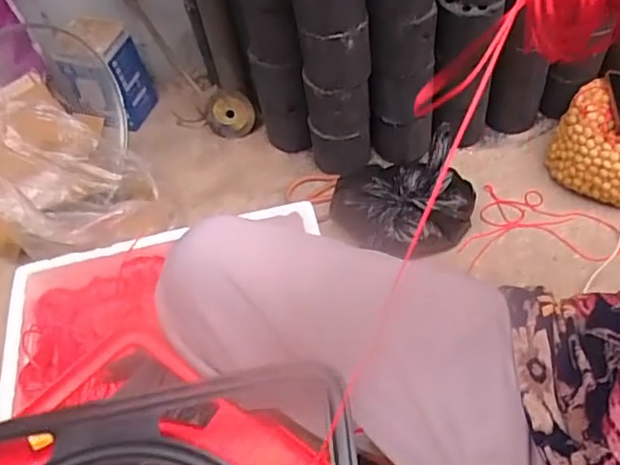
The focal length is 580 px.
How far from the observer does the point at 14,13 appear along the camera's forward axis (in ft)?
3.522

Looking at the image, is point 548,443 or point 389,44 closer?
point 548,443

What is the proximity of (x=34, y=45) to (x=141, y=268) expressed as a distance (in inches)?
22.35

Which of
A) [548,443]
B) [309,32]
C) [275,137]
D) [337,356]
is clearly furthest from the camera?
[275,137]

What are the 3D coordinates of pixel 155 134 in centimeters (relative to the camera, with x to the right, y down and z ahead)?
(-29.9, -19.5, 119.0)

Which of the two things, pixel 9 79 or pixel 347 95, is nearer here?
pixel 347 95

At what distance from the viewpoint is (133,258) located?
826 mm

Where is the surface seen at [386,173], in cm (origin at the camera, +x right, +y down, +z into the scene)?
(12.7, -9.6, 93.6)

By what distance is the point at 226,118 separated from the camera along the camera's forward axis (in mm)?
1144

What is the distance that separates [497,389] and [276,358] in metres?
0.156

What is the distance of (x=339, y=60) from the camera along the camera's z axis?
2.806ft

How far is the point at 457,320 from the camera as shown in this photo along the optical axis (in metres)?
0.406

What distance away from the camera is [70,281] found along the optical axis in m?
0.822

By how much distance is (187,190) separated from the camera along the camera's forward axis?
1074 mm

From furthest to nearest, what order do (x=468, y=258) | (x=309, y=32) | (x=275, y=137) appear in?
(x=275, y=137) > (x=468, y=258) > (x=309, y=32)

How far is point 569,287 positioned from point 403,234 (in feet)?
0.887

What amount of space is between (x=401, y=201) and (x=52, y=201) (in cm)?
52.4

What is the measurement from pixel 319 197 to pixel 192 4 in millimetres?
409

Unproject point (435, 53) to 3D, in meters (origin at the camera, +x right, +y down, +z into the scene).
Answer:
(0.197, -0.280, 0.883)

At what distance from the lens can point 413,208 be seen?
0.891 metres

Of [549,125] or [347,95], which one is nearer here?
[347,95]

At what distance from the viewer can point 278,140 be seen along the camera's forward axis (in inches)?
43.57

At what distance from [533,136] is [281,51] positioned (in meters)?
0.493
